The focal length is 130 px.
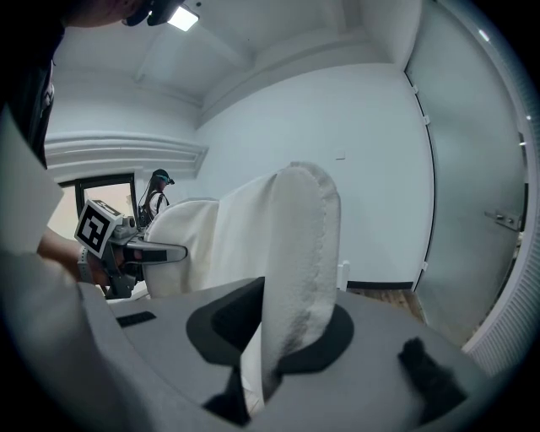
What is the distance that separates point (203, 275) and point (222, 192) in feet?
6.37

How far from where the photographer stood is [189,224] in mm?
191

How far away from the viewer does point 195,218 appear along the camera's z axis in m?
0.20

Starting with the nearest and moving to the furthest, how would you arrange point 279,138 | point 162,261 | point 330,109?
point 162,261 < point 330,109 < point 279,138

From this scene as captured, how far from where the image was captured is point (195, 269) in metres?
0.18

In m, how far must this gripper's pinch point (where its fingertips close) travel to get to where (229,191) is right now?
1.92

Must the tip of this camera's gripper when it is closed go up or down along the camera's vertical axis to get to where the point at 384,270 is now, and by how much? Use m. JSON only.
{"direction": "down", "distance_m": 0.557}

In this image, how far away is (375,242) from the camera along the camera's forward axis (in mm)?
1084

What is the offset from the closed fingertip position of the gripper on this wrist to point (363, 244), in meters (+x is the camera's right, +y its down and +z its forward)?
(0.963, 0.250, 1.045)

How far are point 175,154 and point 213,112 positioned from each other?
39.19 inches

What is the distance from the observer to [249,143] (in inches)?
60.67

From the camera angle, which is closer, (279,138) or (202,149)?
(279,138)

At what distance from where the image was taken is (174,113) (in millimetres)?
1573

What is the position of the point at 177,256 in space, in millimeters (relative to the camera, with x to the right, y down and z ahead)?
(-150, 64, 169)

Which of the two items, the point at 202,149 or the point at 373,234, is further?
the point at 202,149

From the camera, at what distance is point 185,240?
18.4 centimetres

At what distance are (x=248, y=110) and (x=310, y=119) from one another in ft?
2.92

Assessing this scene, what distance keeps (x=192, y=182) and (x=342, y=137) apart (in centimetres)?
253.5

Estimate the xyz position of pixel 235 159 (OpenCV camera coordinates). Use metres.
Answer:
(-0.517, -0.806, 1.689)

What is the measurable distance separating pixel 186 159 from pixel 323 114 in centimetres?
234.5

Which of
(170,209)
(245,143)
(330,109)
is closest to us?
(170,209)

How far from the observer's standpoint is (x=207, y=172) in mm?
2026

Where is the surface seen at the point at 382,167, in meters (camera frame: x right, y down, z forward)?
(1.037, -0.451, 0.927)

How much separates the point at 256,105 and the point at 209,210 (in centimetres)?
186.1

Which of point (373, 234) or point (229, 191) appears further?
point (229, 191)

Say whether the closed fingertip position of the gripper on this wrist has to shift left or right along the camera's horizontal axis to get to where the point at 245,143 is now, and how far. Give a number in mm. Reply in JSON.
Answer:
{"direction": "left", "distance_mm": 347}

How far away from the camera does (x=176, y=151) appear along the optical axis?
5.571 ft
